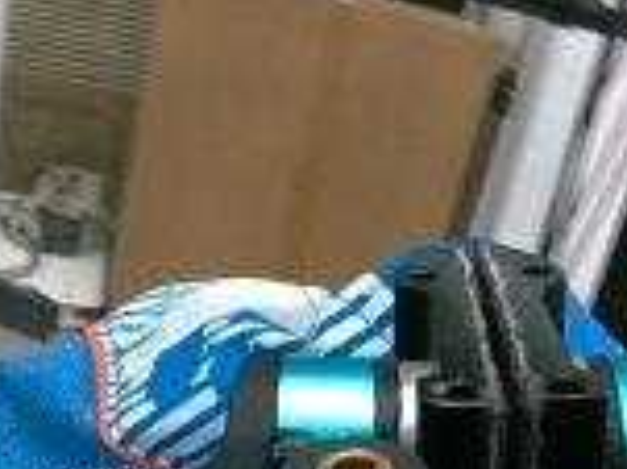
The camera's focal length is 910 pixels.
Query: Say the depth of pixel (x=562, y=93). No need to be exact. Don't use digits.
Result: Two hundred five centimetres.
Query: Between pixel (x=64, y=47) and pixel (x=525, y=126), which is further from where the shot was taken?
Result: Pixel (x=64, y=47).
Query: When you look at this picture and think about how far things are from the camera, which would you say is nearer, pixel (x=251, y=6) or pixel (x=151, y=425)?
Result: Pixel (x=151, y=425).
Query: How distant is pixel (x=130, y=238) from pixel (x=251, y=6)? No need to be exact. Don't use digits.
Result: Fifty-eight centimetres.
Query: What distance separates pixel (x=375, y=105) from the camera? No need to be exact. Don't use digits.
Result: Two hundred five centimetres.
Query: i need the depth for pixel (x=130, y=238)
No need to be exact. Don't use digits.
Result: Two hundred nine centimetres.
